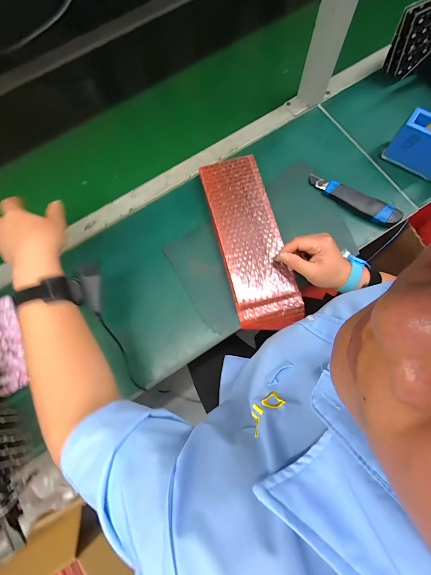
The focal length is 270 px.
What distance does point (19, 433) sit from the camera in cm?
39.8

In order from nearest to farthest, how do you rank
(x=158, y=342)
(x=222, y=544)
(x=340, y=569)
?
(x=340, y=569) → (x=222, y=544) → (x=158, y=342)

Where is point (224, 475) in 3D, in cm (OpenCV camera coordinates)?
(0.6, 13.6, 19.5)

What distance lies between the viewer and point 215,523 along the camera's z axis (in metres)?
0.167

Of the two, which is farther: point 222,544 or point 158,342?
point 158,342

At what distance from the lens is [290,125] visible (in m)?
0.545

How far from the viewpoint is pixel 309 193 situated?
51.9cm

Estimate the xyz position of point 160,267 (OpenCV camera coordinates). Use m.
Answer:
(-0.099, -0.037, 0.485)

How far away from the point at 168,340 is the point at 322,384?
0.312 metres

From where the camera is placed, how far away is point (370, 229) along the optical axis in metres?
0.498

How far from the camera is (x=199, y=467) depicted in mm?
203

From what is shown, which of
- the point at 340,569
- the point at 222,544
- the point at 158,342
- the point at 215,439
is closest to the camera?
the point at 340,569

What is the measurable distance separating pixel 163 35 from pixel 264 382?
93.7 cm

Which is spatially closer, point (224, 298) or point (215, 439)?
point (215, 439)

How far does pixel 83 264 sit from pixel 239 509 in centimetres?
41.1

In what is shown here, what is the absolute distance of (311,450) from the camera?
18.0cm

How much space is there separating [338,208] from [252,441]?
440 millimetres

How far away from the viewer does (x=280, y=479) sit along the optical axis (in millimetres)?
172

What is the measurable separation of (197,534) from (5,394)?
429mm

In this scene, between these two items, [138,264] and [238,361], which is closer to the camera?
[138,264]

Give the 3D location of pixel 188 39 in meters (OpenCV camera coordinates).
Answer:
(-0.076, -0.705, 0.763)

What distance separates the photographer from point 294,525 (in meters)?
0.152

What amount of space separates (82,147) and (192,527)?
0.721m
